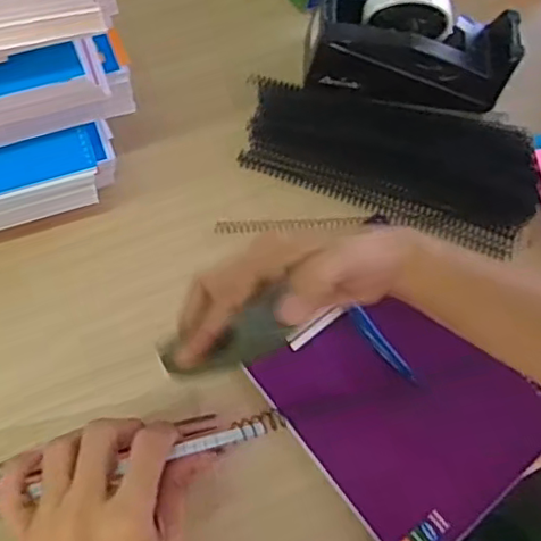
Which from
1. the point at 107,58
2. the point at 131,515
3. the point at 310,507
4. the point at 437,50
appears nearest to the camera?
the point at 131,515

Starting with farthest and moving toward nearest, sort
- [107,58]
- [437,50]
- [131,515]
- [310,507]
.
[437,50] → [310,507] → [107,58] → [131,515]

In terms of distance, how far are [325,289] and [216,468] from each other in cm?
27.5

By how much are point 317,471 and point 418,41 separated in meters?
0.41

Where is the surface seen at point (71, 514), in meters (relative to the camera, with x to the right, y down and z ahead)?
(-0.099, 0.120, 0.338)

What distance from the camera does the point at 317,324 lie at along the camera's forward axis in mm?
621

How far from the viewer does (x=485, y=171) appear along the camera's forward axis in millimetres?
706

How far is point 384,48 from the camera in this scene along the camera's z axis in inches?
26.30

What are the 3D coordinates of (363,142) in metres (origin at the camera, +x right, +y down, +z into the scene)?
(0.096, -0.135, 0.712)

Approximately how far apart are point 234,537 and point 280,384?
127mm

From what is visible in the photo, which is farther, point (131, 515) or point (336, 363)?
point (336, 363)

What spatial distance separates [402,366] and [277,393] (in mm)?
119

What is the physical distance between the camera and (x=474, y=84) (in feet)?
2.31

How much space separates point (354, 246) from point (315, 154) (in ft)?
1.15

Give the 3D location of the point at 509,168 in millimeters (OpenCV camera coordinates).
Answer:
(238, -104, 702)

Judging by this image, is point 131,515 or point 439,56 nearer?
point 131,515

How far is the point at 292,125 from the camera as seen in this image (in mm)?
697

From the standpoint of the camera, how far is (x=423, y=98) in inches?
27.78

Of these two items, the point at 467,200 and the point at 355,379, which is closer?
the point at 355,379

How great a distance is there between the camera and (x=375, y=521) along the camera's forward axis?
0.60m

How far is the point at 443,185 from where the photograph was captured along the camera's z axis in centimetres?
71.5

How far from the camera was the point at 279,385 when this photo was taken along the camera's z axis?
1.996ft

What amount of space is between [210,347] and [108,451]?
76mm
